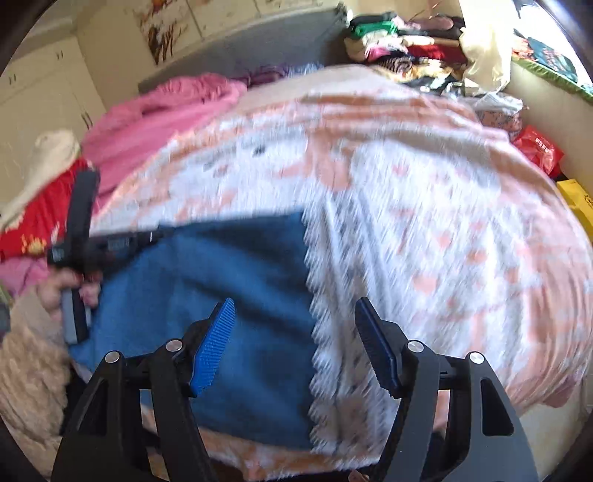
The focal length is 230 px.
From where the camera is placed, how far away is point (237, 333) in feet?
0.539

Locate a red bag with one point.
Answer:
[541, 151]

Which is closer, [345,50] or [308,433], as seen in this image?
[308,433]

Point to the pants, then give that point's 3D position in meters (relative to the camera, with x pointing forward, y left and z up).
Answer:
(240, 267), at (0.197, 0.047, -0.020)

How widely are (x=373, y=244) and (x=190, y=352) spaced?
13.8 cm

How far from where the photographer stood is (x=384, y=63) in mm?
1079

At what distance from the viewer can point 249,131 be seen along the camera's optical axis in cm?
51.1

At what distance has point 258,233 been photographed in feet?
0.689

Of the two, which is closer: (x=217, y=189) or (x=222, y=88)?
(x=217, y=189)

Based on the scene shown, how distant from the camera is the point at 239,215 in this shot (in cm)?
27.1

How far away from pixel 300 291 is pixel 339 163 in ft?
0.641

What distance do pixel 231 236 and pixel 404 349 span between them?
0.188 metres

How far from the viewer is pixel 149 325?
19.2cm

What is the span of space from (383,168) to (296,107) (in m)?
0.479

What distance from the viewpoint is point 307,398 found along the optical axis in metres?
0.124

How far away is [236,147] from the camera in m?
0.433

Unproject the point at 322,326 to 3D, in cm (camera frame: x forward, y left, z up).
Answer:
(14.7, -1.9, -5.6)

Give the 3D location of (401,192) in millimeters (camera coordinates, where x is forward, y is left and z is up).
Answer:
(215, -113, 54)

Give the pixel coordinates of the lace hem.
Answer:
[333,296]

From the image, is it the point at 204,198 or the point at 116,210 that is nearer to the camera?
the point at 204,198
